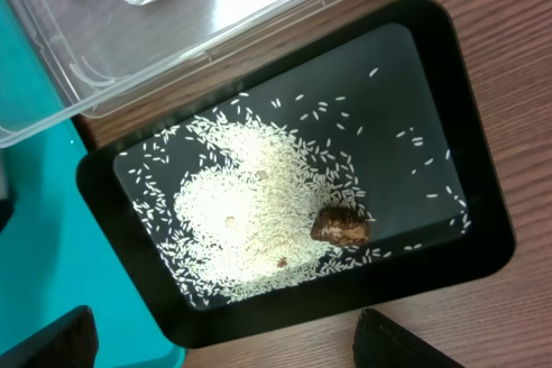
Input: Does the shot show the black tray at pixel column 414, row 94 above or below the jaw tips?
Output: above
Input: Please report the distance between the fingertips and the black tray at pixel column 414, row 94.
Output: 8.9 inches
